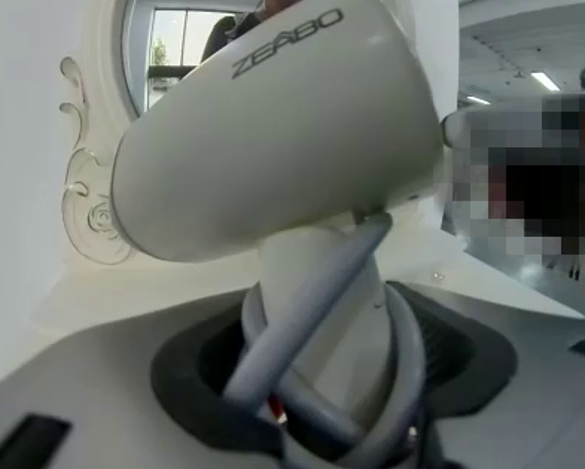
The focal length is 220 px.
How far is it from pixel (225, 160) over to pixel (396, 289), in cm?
9.0 cm.

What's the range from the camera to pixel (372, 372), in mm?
78 mm.

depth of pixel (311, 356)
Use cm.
8.1 cm.

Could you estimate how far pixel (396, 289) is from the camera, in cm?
9.8 cm.

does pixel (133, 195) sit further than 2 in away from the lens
Yes.

